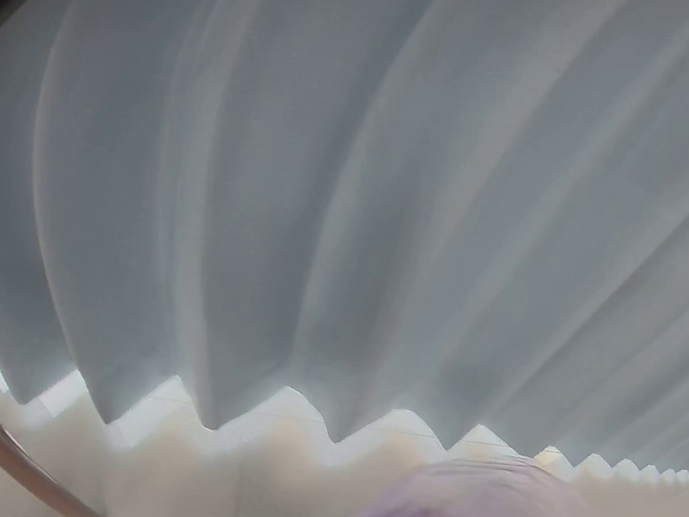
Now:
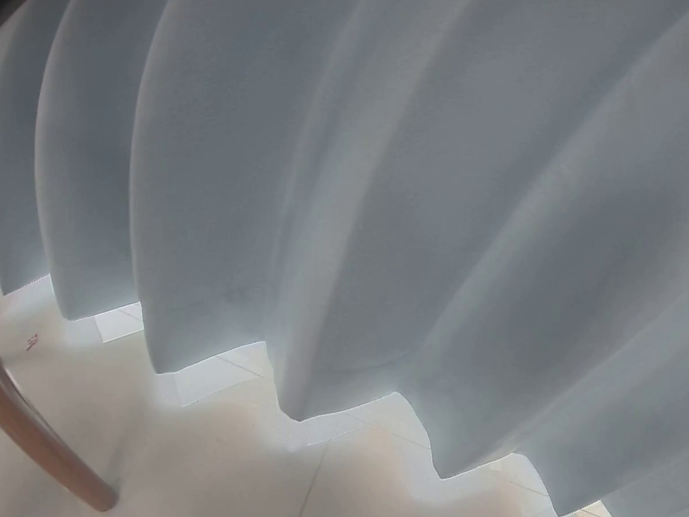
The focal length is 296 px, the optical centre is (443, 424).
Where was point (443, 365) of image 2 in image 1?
[311, 359]
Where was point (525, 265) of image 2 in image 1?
[336, 276]
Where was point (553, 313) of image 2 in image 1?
[359, 308]
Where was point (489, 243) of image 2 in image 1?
[309, 267]
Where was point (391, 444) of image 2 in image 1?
[296, 427]
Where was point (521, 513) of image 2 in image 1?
[417, 455]
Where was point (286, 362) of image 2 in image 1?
[196, 390]
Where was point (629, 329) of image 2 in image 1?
[403, 308]
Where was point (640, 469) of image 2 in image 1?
[491, 399]
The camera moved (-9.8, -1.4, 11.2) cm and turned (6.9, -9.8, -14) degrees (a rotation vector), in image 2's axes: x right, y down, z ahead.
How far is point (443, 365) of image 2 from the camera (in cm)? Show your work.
Same point in image 1: (311, 359)
Lens distortion: too large to triangulate
Estimated depth ≈ 32.5 cm
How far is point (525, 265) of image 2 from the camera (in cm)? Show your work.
Same point in image 1: (336, 276)
Lens distortion: too large to triangulate
Estimated depth ≈ 22.9 cm
